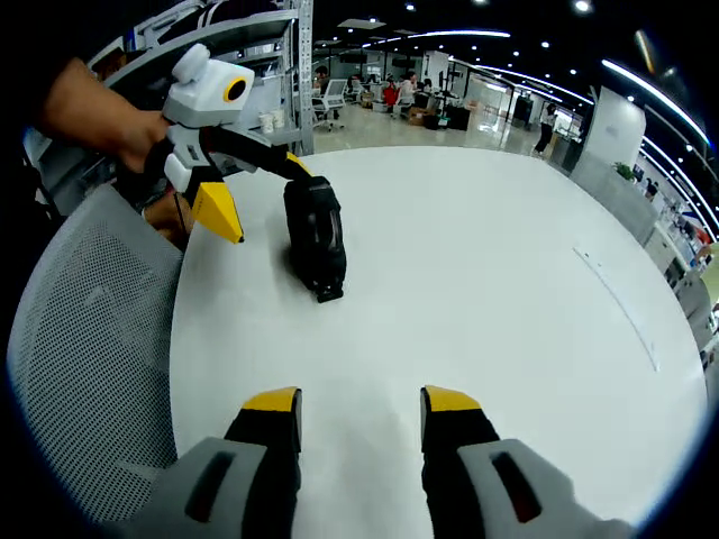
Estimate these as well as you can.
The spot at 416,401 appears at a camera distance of 0.15 m.
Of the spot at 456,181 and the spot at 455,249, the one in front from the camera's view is the spot at 455,249.
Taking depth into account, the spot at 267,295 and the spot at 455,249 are 0.20 m apart.
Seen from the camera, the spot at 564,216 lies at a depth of 0.33 m.
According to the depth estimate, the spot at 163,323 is 0.19 m from the camera.
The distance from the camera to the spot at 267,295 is 0.20 m.
